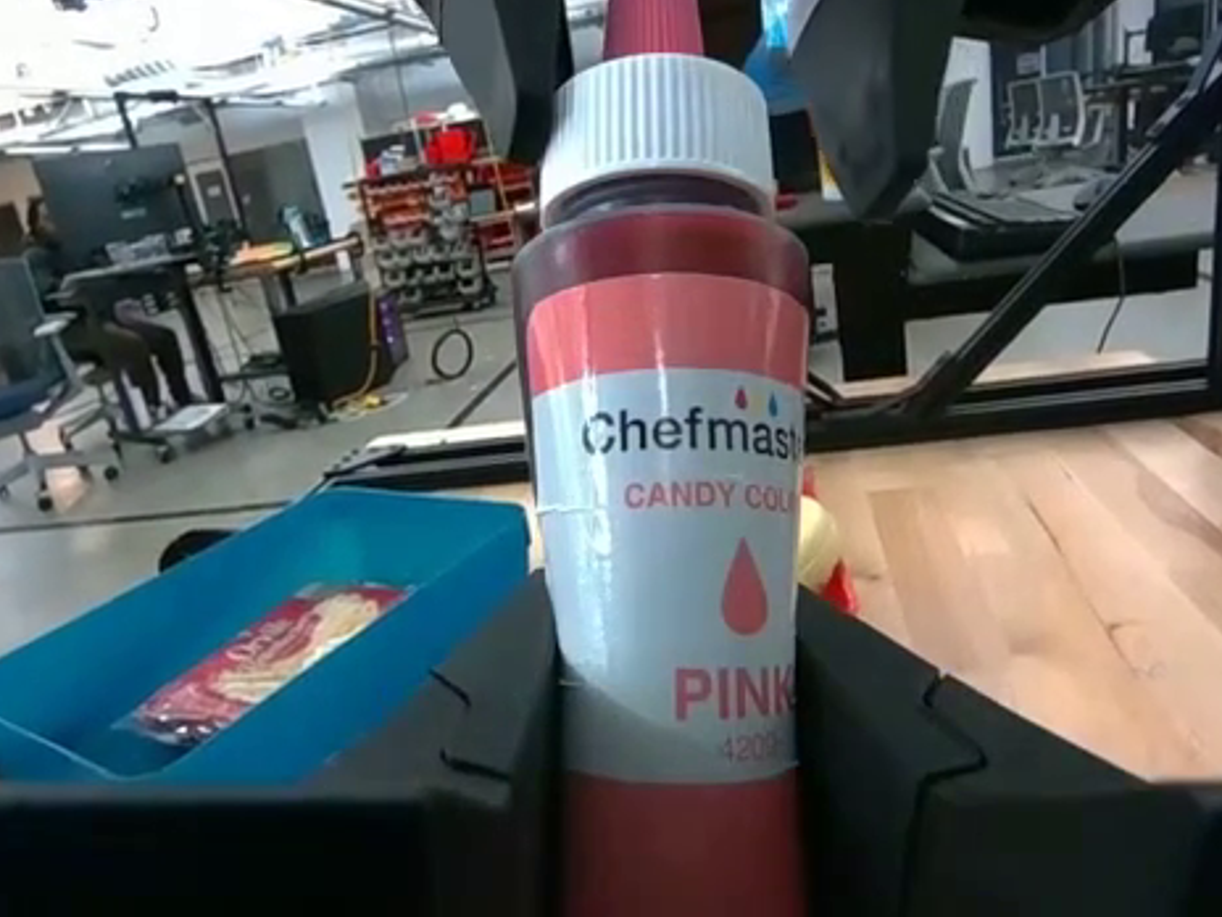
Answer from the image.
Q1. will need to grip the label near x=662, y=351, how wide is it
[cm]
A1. A gripper closing on the label near x=662, y=351 needs an opening of about 2.2 cm.

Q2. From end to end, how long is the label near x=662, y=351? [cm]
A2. Measured end to end, the label near x=662, y=351 is approximately 4.1 cm.

